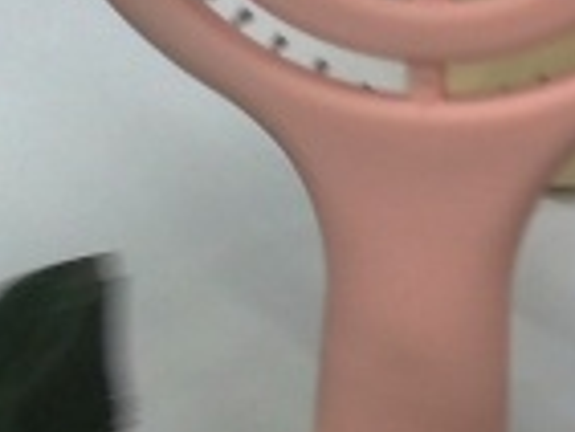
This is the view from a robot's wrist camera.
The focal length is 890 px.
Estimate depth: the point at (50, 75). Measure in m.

0.396 metres

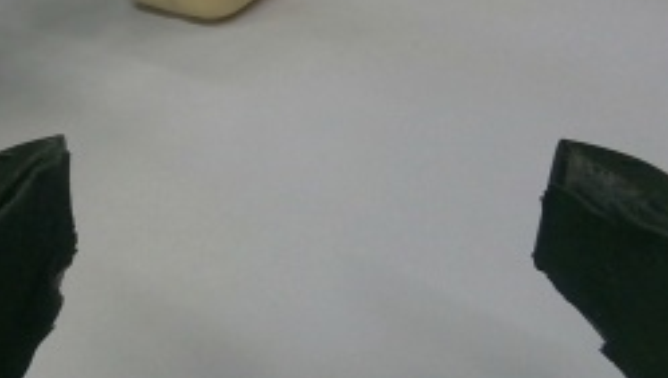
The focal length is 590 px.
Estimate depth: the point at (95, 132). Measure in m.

0.250 metres

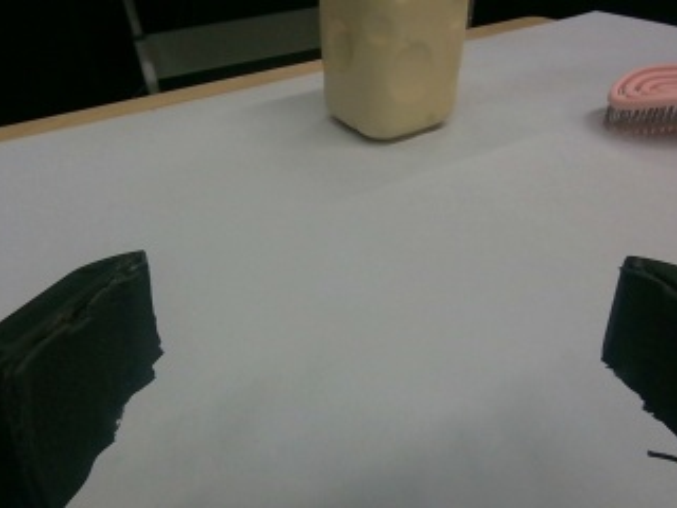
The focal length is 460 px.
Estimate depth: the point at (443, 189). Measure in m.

0.287 metres

